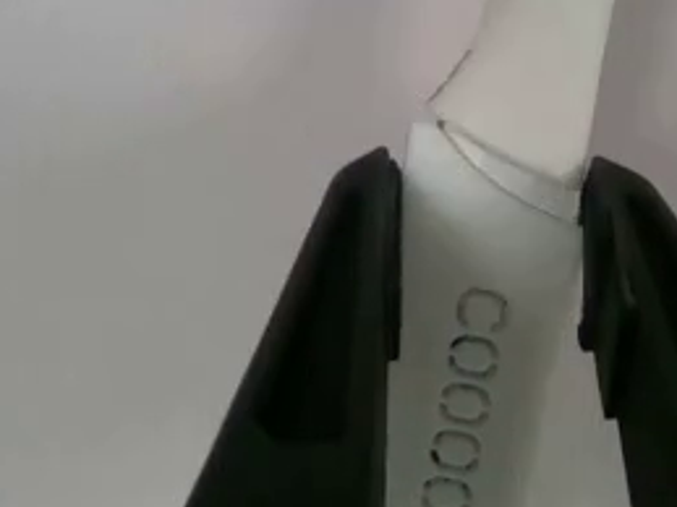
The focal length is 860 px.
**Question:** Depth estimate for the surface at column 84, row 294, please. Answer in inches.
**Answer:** roughly 6.3 inches

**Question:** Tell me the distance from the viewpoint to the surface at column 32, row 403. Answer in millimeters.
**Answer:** roughly 164 millimeters

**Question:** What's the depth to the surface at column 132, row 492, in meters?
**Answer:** roughly 0.165 meters

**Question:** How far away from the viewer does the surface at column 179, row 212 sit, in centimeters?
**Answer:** roughly 15.8 centimeters

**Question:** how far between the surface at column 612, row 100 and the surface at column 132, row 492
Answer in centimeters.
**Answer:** roughly 11.4 centimeters

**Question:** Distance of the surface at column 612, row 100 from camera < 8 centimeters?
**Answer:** nope

